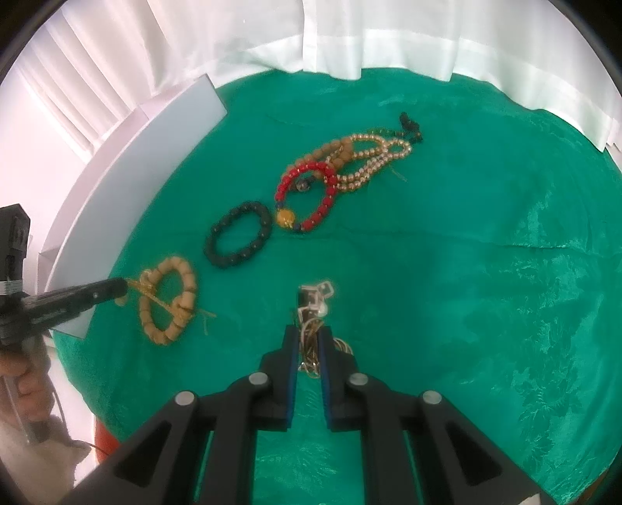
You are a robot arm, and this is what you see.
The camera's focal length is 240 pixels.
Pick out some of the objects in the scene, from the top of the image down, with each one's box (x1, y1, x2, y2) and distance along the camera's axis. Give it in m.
brown wooden bead bracelet: [281, 137, 354, 192], 0.232 m
red bead bracelet: [274, 161, 338, 232], 0.216 m
black bead bracelet: [204, 202, 273, 269], 0.221 m
brown wooden bead bracelet: [128, 256, 197, 345], 0.210 m

